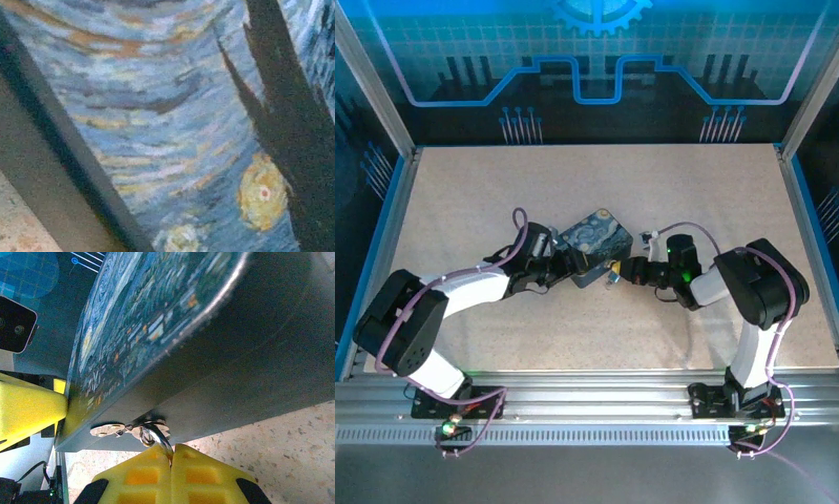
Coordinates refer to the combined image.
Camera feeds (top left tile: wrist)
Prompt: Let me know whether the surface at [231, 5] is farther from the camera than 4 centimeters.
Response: Yes

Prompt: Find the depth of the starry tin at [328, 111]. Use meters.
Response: About 0.071 meters.

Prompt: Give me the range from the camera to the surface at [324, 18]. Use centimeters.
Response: Maybe 6.8 centimeters.

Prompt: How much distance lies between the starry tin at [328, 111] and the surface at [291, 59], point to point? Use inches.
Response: About 0.5 inches.

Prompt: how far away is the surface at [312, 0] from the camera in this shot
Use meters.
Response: 0.066 meters, roughly.

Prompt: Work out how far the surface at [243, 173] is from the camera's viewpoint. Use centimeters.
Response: Estimated at 6.2 centimeters.

